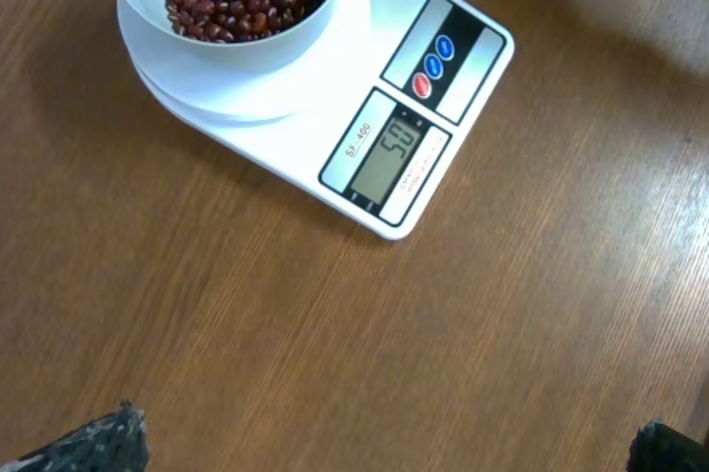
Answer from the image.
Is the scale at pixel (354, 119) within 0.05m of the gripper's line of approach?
Yes.
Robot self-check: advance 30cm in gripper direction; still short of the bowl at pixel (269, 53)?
No.
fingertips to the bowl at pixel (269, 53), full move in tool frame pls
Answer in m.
0.063m to the left; 0.052m up; 0.208m forward.
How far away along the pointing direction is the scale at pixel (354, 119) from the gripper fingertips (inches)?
9.5in.
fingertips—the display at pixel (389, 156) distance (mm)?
233mm.
